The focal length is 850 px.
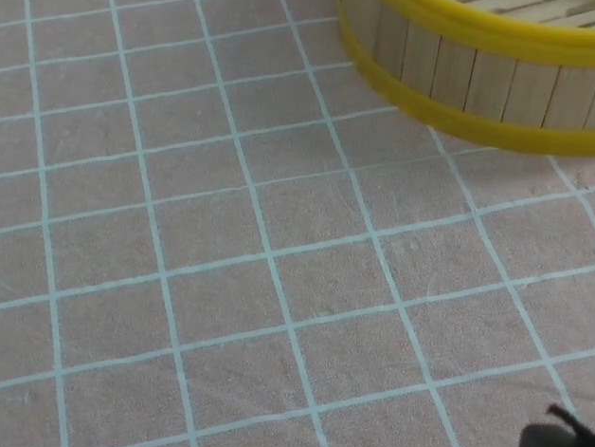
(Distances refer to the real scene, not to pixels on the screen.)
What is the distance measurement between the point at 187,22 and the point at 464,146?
17.5cm

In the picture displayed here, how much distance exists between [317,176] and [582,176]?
4.83 inches

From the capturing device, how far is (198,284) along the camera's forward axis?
36.8 cm

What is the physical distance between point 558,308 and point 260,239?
13.0 cm

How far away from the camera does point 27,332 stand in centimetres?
35.2

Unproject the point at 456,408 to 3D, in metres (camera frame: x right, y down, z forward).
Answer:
(0.061, 0.071, 0.331)

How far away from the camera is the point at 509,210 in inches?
15.56

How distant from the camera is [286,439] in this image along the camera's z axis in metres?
0.32

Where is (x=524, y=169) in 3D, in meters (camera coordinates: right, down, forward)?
(0.106, -0.025, 0.413)

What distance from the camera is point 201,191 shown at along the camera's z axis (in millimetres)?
403

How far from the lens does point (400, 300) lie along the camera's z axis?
1.194 ft

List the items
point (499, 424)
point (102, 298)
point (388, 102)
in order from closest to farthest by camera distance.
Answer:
point (499, 424), point (102, 298), point (388, 102)

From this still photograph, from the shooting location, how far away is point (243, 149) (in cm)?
42.2

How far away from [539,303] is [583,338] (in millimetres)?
22

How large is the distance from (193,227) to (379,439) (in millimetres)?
130

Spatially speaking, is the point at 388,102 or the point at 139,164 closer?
the point at 139,164

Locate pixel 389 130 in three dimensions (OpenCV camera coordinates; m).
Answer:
(0.045, -0.046, 0.431)

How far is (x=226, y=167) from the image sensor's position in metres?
0.41

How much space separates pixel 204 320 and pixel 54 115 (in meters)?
0.15

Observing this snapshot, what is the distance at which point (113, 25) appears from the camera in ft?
1.60

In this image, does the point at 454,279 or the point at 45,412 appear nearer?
the point at 45,412

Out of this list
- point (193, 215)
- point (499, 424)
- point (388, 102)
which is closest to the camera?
point (499, 424)

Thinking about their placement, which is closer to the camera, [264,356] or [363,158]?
[264,356]
